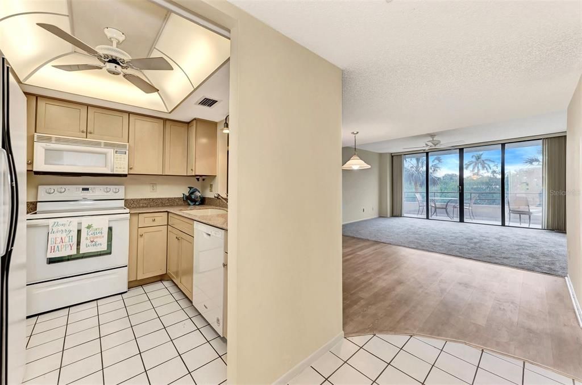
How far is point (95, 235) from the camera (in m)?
2.396
